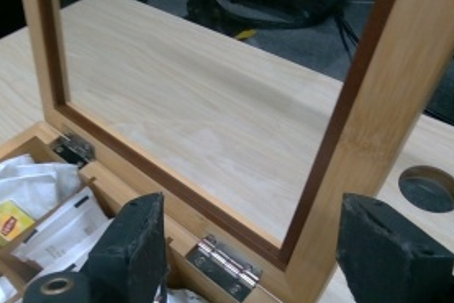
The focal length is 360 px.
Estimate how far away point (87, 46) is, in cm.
46.3
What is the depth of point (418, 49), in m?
0.10
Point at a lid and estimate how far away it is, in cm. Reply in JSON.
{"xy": [220, 117], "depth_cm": 36.5}
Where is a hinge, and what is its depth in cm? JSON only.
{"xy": [230, 271], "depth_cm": 18.3}
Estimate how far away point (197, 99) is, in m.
0.38
